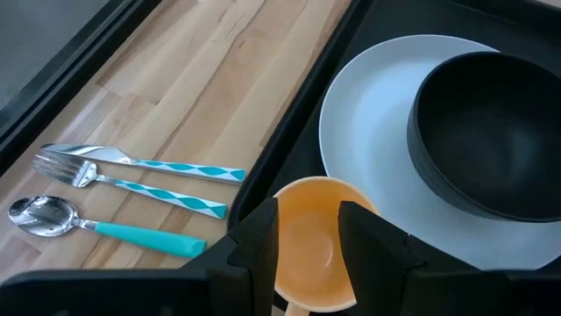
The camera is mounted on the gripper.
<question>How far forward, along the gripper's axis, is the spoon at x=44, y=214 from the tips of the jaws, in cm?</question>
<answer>Roughly 14.4 centimetres.</answer>
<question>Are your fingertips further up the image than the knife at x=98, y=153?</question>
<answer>No.</answer>
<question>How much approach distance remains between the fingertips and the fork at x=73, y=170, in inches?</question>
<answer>About 7.1 inches, forward only.</answer>
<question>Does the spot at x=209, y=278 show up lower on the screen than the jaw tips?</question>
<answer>Yes.</answer>
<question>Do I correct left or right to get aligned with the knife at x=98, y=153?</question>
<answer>Left for the knife at x=98, y=153.</answer>
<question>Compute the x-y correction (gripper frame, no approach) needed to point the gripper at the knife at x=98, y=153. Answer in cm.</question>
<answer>The in-plane displacement from the gripper axis to the knife at x=98, y=153 amounts to 21.2 centimetres to the left and 4.2 centimetres down.</answer>
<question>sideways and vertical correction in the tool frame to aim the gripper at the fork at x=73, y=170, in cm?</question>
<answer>To line the gripper up with the fork at x=73, y=170 in its own frame, it should move 23.4 centimetres to the left and 5.7 centimetres down.</answer>
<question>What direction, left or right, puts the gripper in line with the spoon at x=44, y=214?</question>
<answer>Left!</answer>
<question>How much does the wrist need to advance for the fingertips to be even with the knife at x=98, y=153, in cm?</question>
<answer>Around 19.4 centimetres forward.</answer>
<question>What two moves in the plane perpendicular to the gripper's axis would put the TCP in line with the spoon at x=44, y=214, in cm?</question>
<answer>Go 24.6 centimetres to the left and 8.9 centimetres down.</answer>
